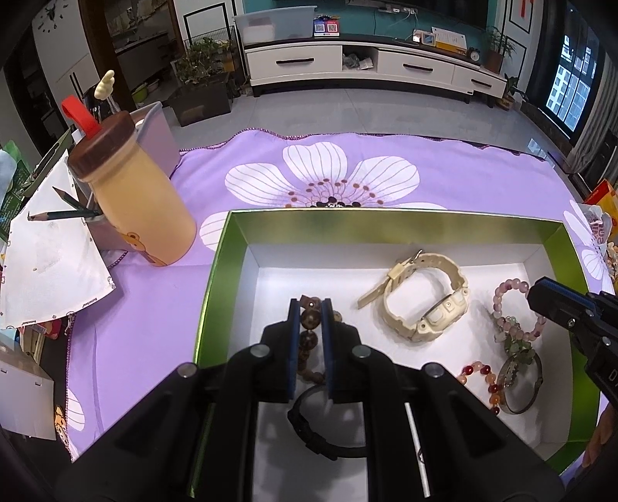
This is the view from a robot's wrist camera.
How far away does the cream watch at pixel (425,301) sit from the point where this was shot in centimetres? 16.8
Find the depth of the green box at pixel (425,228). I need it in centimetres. 13.9
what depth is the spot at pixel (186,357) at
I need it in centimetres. 15.5
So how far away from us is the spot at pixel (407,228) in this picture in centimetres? 14.0
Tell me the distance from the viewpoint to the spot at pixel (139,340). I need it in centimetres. 16.0
